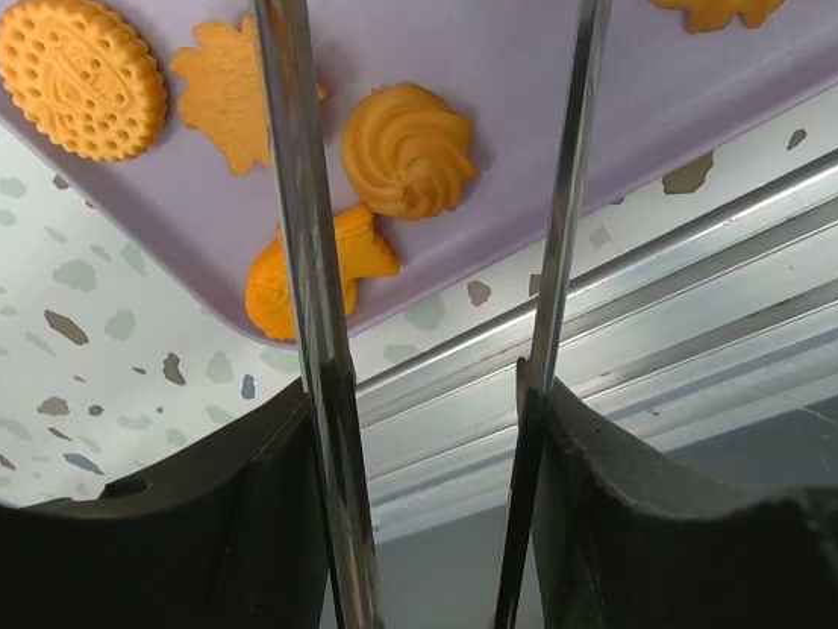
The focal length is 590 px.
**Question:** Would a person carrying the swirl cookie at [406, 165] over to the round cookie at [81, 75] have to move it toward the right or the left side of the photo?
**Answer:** left

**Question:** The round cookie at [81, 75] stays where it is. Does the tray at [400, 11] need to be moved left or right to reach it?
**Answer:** left

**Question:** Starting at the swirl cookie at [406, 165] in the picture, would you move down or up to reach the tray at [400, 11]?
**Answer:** up

